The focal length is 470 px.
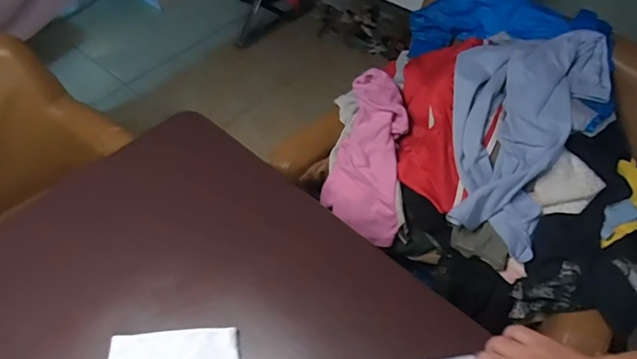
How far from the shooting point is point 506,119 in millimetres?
839

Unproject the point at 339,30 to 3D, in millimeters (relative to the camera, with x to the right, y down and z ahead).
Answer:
(106, -741, 2338)

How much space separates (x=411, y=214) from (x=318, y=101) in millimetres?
1457

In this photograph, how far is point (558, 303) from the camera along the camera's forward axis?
0.730 m

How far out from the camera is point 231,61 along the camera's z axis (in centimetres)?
232.9

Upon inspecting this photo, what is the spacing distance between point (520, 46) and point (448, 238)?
1.315 feet

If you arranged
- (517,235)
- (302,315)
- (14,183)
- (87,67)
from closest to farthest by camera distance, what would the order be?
(302,315) → (517,235) → (14,183) → (87,67)

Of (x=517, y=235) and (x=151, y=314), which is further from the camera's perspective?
(x=517, y=235)

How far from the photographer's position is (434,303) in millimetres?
621

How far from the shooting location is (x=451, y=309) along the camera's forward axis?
614 mm

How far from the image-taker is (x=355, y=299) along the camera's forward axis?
24.84 inches

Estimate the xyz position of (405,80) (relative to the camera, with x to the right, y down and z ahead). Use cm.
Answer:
(19.0, -21.5, 101.7)

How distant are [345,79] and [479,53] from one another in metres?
1.349

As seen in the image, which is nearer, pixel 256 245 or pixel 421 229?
pixel 256 245

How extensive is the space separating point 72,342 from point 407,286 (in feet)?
1.452

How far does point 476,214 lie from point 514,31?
1.386 ft

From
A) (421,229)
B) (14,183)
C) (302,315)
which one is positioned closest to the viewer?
(302,315)

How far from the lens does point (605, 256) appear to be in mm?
747

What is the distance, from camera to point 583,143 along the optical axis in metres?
0.855

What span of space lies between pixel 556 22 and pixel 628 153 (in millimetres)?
295

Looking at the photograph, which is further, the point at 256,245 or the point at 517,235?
the point at 517,235

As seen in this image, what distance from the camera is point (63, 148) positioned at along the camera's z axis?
1.172 metres

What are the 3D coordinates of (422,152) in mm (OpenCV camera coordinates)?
(209, -54, 932)
